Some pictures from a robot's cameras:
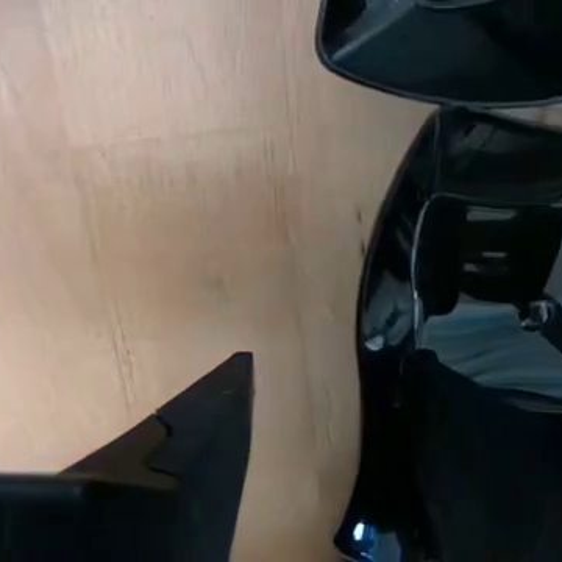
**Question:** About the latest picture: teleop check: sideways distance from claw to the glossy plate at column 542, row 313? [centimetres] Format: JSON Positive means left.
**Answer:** {"left_cm": -5.0}

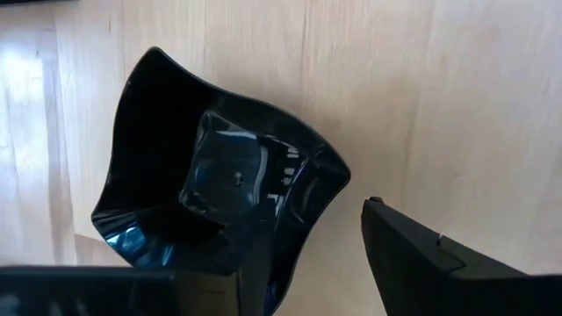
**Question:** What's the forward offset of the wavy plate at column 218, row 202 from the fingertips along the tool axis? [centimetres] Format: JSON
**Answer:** {"answer_cm": 1.0}

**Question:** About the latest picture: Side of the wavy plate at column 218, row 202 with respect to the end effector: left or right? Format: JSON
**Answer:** {"answer": "left"}

